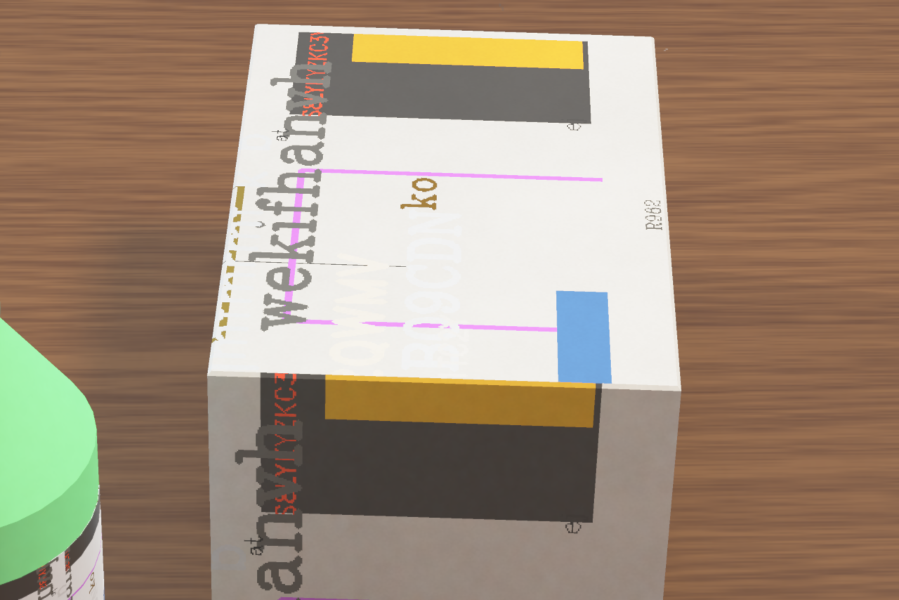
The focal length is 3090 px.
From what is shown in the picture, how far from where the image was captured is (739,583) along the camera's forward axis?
0.725 m

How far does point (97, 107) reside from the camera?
89.3 cm

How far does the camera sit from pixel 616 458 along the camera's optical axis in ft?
2.234

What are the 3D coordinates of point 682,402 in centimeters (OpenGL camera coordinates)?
(5.9, -2.6, -78.4)

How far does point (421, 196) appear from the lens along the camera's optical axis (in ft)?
2.395

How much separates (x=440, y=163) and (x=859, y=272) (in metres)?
0.148

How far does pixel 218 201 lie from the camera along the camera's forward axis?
85.4 cm

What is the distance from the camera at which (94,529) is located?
612mm

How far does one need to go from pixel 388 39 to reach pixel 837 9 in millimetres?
213

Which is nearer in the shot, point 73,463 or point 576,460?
point 73,463

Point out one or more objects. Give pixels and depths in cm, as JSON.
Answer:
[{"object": "box", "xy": [444, 322], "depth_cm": 68.8}]

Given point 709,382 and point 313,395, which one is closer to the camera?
point 313,395

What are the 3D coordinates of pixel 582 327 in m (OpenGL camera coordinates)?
(0.030, -0.006, -0.688)

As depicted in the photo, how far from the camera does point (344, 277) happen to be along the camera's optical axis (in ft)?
2.301

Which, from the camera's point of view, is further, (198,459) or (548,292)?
(198,459)

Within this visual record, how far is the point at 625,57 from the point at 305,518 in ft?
0.539

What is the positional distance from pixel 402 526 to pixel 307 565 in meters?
0.024

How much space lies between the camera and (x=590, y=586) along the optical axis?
0.702 meters
